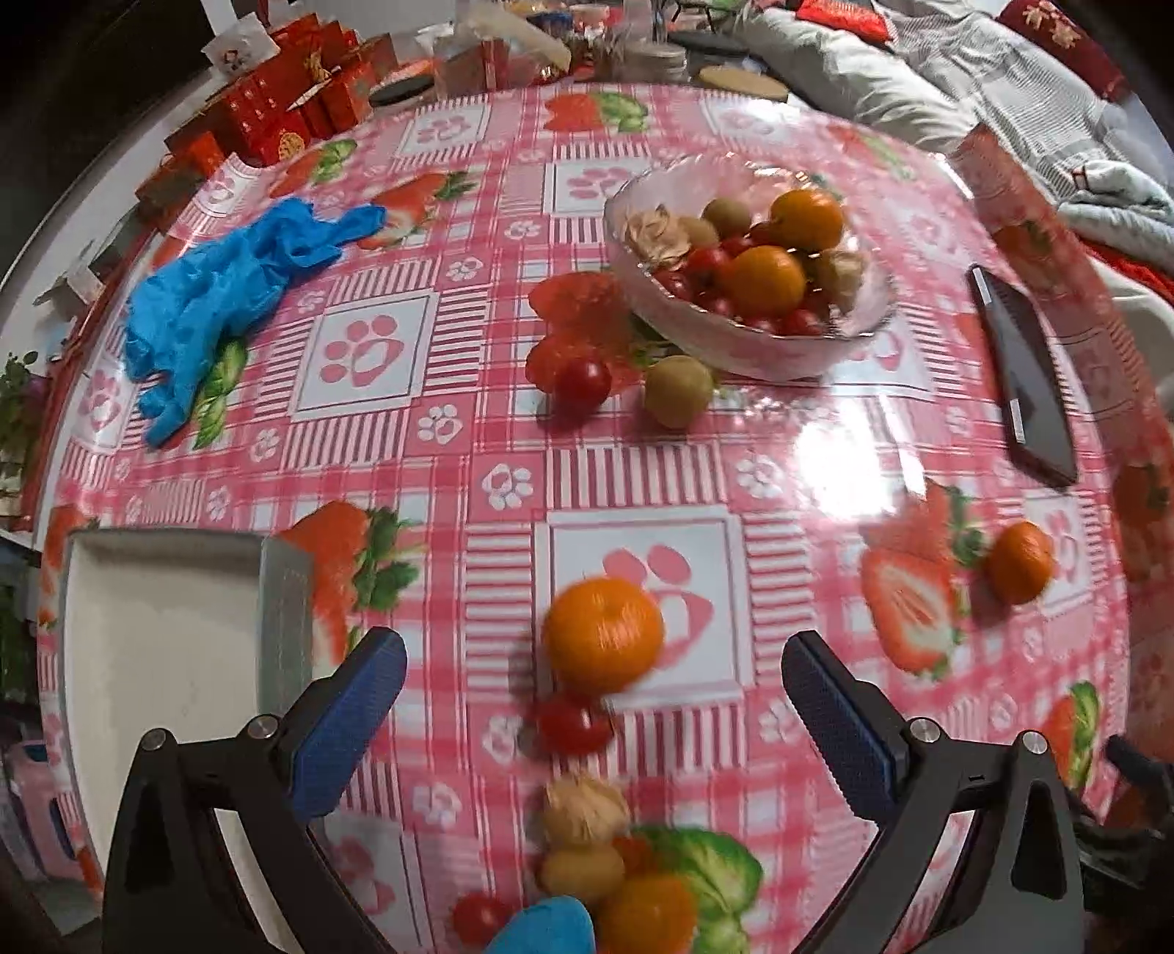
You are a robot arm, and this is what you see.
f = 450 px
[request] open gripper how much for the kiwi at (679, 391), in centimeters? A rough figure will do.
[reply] 3
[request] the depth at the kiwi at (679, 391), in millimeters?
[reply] 159
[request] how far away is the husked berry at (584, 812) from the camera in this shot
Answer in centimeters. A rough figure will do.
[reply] 11
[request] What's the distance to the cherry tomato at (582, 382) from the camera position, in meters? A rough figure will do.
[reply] 0.17
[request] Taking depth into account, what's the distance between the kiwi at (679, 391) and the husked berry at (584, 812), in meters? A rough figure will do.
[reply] 0.14
